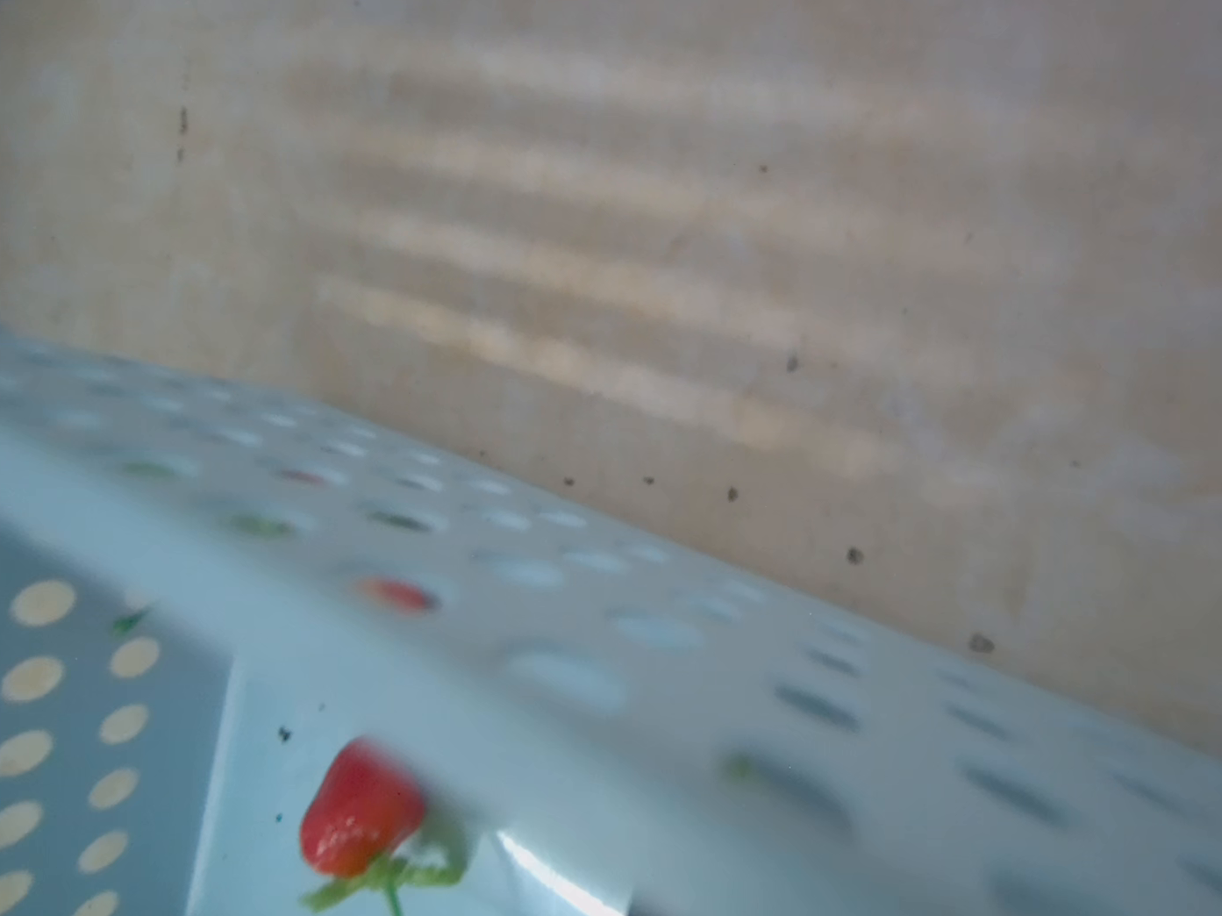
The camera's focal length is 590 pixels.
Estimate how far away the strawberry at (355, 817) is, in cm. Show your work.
Real size ≈ 1.8 cm
Opposite edges: (319, 786), (394, 849)
Size in pixels = √((394 − 319)² + (849 − 786)²) = 98 px
Depth = focal length × real size / size in pixels = 590 × 1.8 / 98 = 10.8 cm
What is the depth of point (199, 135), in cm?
14.4
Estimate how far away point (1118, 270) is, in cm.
8.2
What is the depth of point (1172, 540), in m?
0.08
